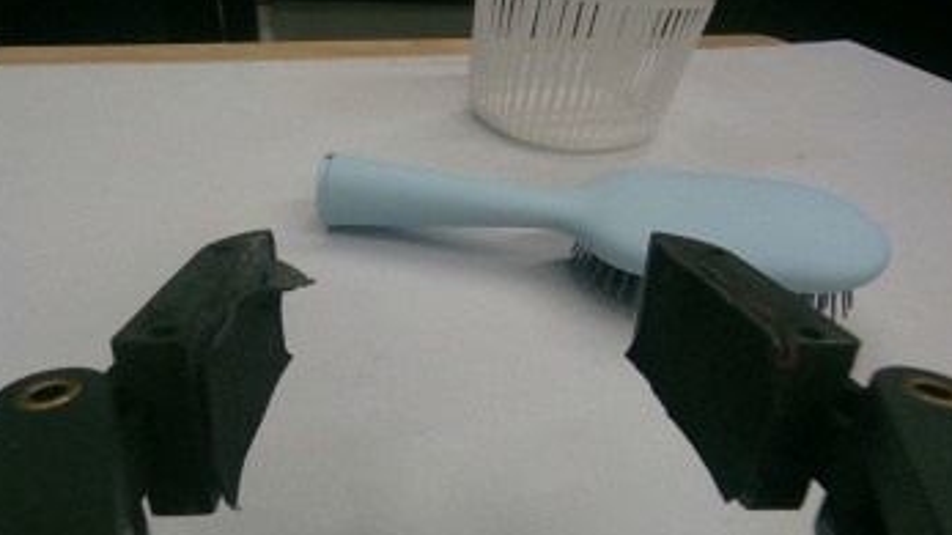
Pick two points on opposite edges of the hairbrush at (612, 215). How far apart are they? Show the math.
True size ≈ 21.9 cm
Edge pixels: (322, 169), (886, 259)
Size in the image = √((886 - 322)² + (259 - 169)²) = 571 px
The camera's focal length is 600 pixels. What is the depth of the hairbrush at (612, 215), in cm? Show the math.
Depth = focal length × true size / size in the image = 600 × 21.9 / 571 = 23.0 cm
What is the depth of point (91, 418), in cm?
6.7
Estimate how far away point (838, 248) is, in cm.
21.8
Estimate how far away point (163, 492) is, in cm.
8.0
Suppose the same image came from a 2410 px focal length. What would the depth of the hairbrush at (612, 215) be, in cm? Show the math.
Depth = focal length × true size / size in the image = 2410 × 21.9 / 571 = 92.4 cm
